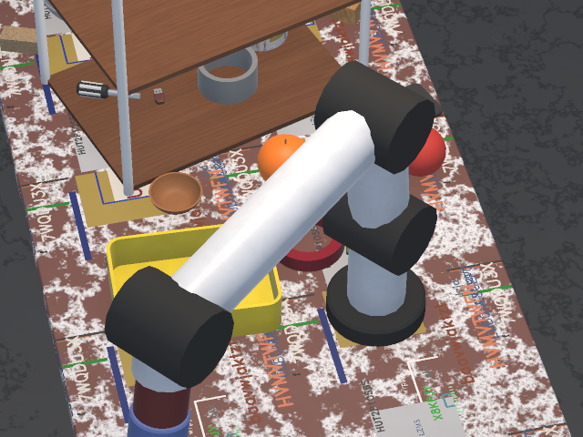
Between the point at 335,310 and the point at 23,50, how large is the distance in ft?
2.387

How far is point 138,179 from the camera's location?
3671 millimetres

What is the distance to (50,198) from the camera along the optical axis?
144.01 inches

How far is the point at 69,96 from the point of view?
378.7cm

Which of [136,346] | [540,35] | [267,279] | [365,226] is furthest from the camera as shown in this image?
[540,35]

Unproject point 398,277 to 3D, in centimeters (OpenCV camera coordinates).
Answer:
(14.7, 8.1, 341.9)

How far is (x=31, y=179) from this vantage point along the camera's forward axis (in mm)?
3682

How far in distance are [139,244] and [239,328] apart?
0.646 ft

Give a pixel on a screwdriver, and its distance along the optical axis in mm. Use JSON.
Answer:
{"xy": [98, 90], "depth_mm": 3768}

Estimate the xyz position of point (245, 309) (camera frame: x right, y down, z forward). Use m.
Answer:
(-0.064, 0.127, 3.444)

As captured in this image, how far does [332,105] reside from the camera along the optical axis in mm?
3171

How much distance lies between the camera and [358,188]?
3268mm

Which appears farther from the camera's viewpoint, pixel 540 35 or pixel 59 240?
pixel 540 35

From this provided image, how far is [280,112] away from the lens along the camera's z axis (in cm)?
376.7

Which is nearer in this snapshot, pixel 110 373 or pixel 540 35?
pixel 110 373

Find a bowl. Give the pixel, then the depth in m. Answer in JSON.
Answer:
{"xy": [175, 192], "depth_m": 3.661}

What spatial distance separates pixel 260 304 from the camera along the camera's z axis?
3.446m

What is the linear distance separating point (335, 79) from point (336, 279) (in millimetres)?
424

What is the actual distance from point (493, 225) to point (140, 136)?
3.798ft
